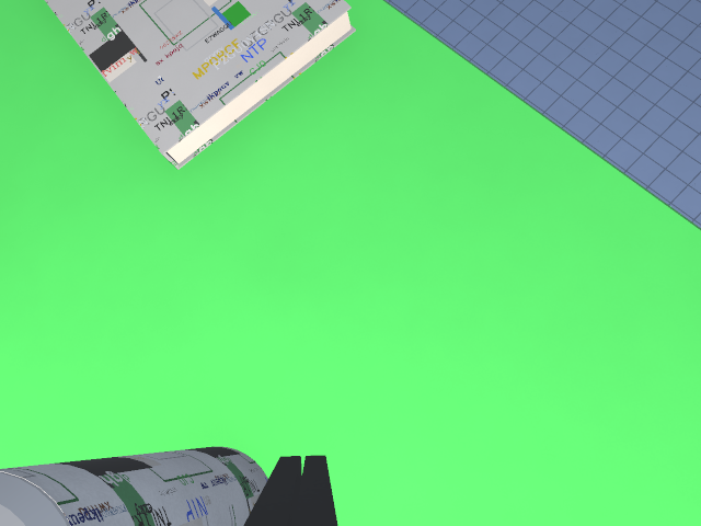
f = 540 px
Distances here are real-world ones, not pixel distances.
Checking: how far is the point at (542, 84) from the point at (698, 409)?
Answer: 97.8 centimeters
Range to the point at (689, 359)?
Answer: 21.6 centimeters
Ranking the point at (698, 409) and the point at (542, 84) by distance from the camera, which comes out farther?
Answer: the point at (542, 84)
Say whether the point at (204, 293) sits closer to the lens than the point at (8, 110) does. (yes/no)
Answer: yes
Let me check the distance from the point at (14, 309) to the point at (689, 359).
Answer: 31.1 centimeters
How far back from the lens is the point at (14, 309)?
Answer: 27.2 centimeters
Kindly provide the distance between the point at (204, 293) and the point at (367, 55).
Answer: 14.8 centimeters
